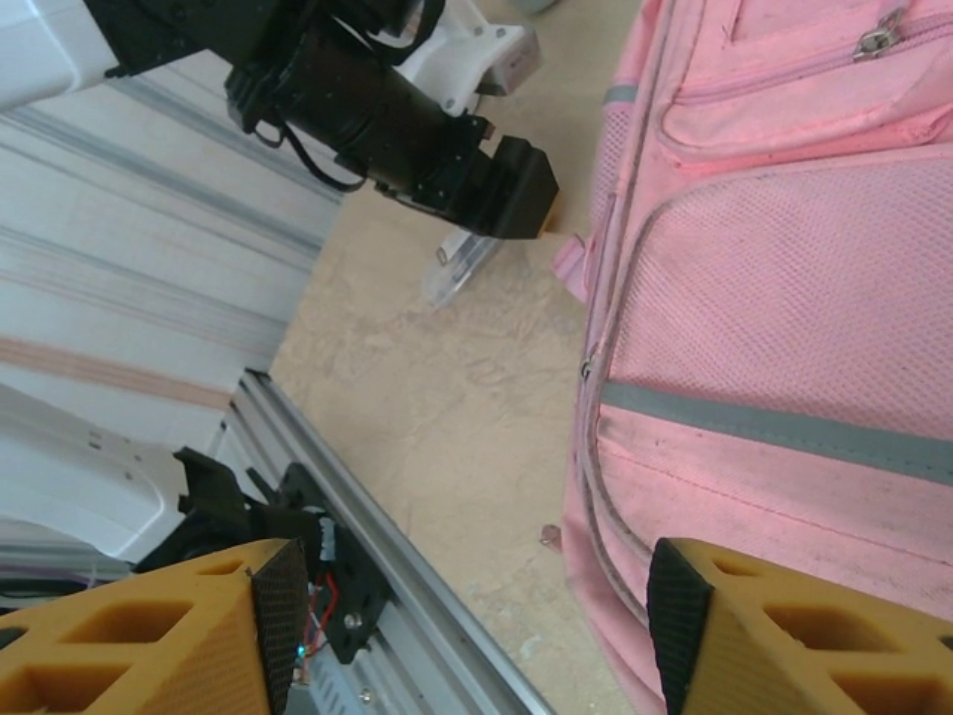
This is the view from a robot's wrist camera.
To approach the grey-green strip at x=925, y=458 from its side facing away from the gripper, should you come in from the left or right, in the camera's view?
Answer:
Right
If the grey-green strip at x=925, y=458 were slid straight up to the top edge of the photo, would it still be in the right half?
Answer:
Yes
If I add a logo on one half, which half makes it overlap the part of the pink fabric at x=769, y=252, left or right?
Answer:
Right
